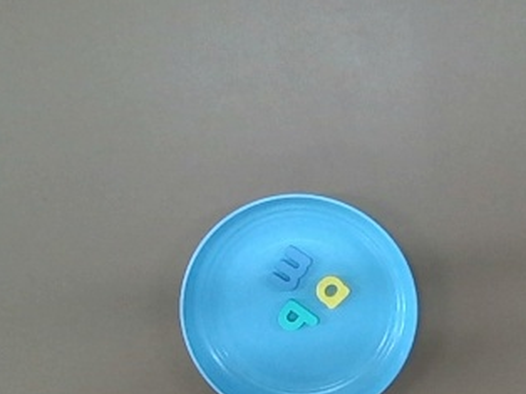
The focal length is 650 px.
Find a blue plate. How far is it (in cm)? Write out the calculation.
Position in the image: (297, 290)
Edge pixels: (181, 309), (416, 309)
Size in the image = 416 − 181 = 235 px
Actual size ≈ 19.5 cm
Distance from the camera = focal length × actual size ÷ size in the image = 650 × 19.5 ÷ 235 = 53.9 cm
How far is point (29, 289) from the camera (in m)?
0.559
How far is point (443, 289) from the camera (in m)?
0.561
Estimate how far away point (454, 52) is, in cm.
52.5
